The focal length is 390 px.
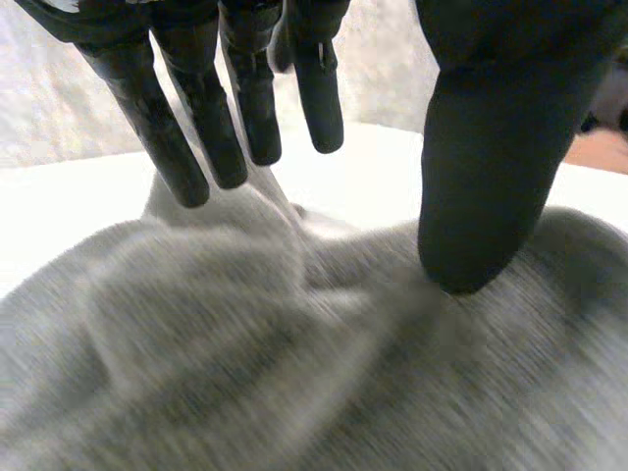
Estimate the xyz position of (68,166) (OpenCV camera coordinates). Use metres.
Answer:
(-0.393, -0.115, 0.608)

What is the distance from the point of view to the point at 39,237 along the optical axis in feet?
1.215

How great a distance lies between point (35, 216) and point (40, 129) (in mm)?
263

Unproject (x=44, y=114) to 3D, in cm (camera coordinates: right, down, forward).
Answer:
(-42.0, -19.3, 59.2)

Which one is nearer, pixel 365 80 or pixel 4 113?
pixel 4 113

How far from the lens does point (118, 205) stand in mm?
443

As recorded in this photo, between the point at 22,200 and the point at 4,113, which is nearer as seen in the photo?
the point at 22,200

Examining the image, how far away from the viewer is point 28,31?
1.801 ft

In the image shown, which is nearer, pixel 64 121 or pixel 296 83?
pixel 64 121

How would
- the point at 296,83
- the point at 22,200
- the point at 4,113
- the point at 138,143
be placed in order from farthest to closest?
the point at 296,83, the point at 138,143, the point at 4,113, the point at 22,200

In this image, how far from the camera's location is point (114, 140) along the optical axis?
0.663m

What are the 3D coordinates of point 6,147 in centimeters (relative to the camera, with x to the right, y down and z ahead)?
(-46.8, -13.8, 57.9)

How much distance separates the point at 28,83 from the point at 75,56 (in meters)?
0.078

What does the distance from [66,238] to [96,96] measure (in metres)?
0.366

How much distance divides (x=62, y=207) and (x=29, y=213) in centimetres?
3.2

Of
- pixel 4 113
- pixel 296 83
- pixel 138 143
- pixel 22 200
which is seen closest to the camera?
pixel 22 200

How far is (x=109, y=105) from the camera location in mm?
640

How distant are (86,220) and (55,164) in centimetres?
29.8

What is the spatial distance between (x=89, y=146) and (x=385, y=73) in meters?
0.712

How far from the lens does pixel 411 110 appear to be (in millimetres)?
1100

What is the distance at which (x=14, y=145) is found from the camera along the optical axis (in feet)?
1.915

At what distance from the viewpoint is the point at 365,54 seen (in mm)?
927

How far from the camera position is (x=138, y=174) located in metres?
0.561
